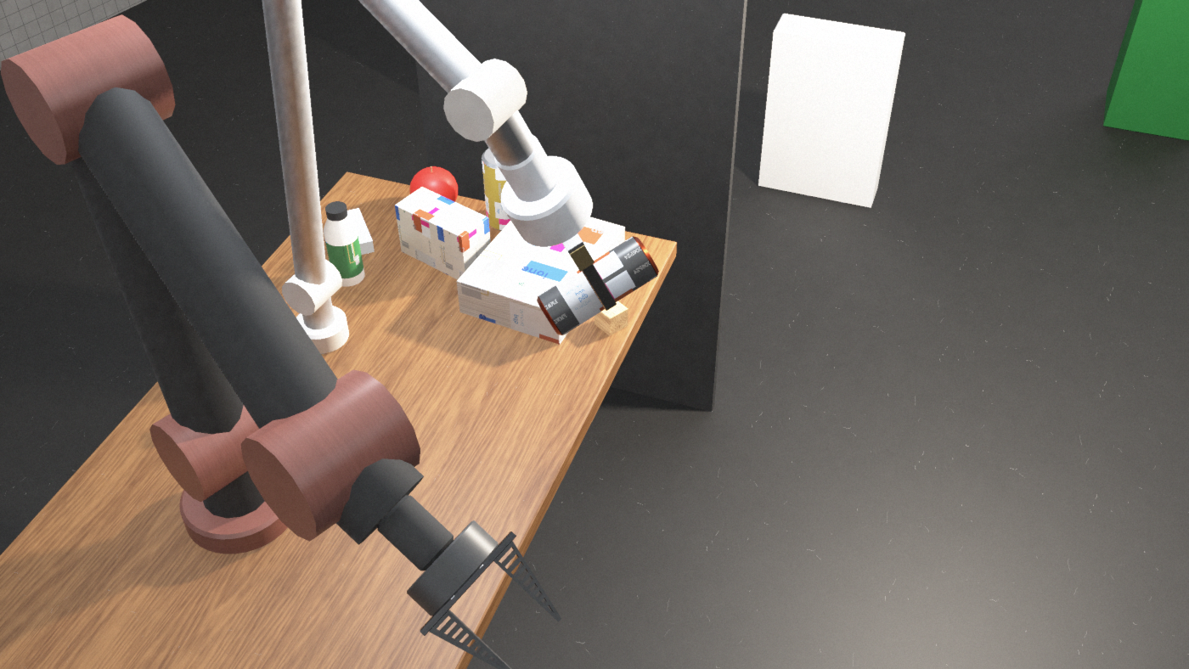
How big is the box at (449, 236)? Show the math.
Actual span ~ 14.2 cm
Endpoints: (396, 210), (481, 252)
Span in pixels = sqrt((481 - 396)**2 + (252 - 210)**2) = 95 px
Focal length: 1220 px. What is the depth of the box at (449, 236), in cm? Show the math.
Depth = focal length * actual span / span in pixels = 1220 * 14.2 / 95 = 182.4 cm
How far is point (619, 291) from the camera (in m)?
1.348
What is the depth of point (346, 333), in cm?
168.1
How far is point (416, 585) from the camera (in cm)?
99.8
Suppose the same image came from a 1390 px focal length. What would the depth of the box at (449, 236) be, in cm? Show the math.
Depth = focal length * actual span / span in pixels = 1390 * 14.2 / 95 = 207.8 cm
